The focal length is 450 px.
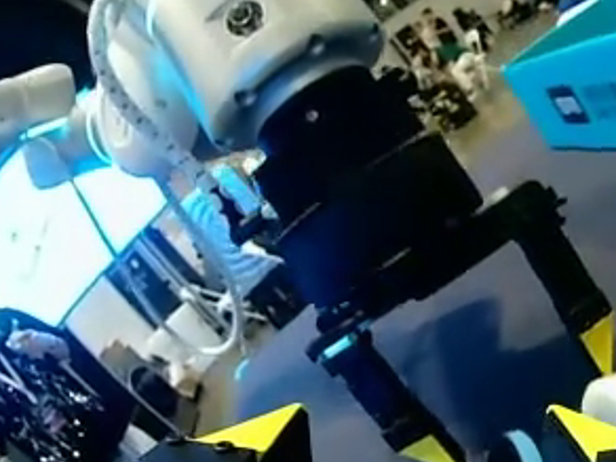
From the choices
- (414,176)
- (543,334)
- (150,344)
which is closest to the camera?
(414,176)

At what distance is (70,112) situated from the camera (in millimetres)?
491

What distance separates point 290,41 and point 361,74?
0.121 ft

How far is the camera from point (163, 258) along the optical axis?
4.464 metres

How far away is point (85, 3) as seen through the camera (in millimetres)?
4769

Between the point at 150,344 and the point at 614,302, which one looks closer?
the point at 614,302

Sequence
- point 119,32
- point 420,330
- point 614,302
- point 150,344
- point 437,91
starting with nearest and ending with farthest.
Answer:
point 119,32 < point 614,302 < point 420,330 < point 150,344 < point 437,91

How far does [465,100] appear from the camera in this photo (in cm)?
459.1

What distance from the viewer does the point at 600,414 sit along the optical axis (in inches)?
4.34

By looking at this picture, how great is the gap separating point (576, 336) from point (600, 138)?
385 millimetres

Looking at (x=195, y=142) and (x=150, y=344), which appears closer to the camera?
(x=195, y=142)

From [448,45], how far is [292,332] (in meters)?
6.147

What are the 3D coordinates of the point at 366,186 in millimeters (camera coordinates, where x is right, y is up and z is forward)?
(16, 12, 120)

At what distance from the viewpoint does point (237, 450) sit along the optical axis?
8.9cm

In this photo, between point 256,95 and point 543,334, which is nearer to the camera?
point 256,95

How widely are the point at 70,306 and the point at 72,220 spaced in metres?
0.336

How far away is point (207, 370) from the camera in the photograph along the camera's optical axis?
415.7 centimetres

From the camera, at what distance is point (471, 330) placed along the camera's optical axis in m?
0.394

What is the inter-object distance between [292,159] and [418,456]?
0.502ft

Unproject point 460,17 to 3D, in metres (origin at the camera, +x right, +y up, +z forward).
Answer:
(2.089, 3.212, 5.782)

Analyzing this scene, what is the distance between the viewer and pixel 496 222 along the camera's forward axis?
17.1cm

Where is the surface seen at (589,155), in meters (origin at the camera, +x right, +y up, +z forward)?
(0.347, 0.101, 0.471)
